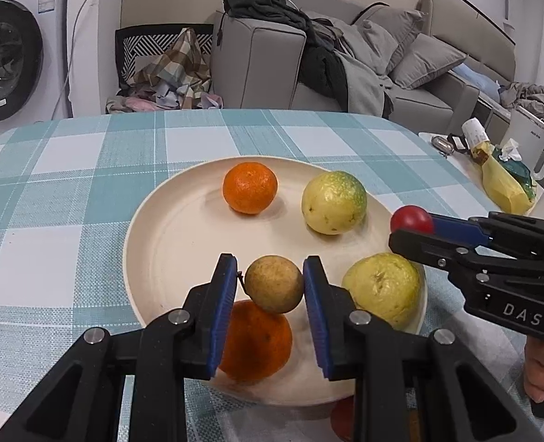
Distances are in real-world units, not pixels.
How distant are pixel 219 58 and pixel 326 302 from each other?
4.162 ft

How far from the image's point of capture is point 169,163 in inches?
10.11

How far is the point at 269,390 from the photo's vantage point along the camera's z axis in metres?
0.120

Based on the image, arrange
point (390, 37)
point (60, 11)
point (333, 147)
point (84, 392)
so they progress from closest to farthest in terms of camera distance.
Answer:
point (84, 392) < point (333, 147) < point (60, 11) < point (390, 37)

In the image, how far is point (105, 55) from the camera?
85.8 cm

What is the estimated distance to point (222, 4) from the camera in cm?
113.5

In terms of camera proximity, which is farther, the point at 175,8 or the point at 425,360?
the point at 175,8

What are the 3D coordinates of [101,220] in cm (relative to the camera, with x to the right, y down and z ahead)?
(-13.0, 0.3, 18.9)

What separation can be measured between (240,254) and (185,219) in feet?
0.161

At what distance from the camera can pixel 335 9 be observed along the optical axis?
1.232 metres

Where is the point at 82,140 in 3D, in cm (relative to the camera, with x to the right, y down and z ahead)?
(-21.4, -8.5, 25.8)

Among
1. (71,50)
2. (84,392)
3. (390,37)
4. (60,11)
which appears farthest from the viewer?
(390,37)

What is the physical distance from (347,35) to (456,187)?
3.268 feet

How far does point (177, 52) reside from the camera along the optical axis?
114.8cm

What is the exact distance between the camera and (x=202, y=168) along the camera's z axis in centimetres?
21.7

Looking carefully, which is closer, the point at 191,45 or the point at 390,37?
the point at 390,37

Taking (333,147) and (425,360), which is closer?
(425,360)

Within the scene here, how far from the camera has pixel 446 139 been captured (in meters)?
0.655

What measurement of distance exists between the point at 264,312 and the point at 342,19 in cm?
169.9

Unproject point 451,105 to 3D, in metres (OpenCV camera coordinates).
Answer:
(0.982, -0.597, 1.219)

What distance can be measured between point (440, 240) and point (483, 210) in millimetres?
249

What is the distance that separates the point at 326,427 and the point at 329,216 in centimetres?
13.5

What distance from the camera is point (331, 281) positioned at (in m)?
0.188
